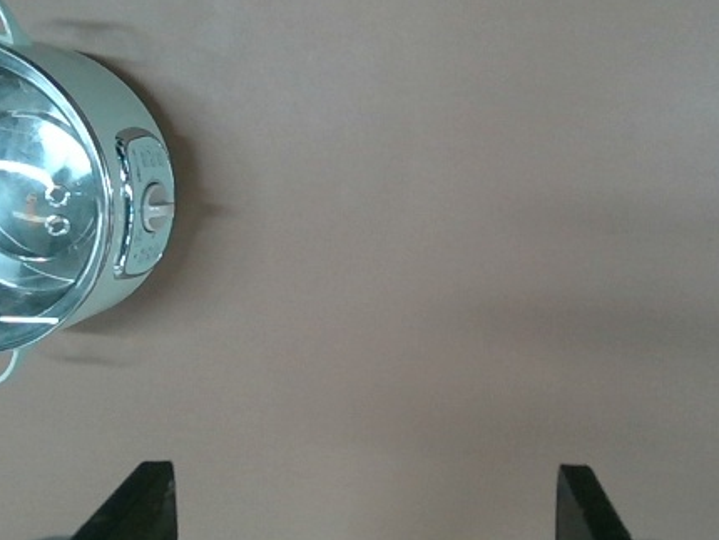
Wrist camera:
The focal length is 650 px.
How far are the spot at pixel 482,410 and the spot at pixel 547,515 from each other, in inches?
5.2 inches

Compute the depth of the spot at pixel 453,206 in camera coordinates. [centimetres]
Estimated at 59.1 centimetres.

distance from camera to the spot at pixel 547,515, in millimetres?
Around 643 millimetres.

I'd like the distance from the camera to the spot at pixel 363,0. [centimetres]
Its depth is about 56.2 centimetres.

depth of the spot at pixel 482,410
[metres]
The spot at pixel 482,410 sits about 0.628 metres away.

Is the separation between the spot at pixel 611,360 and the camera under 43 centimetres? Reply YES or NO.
NO

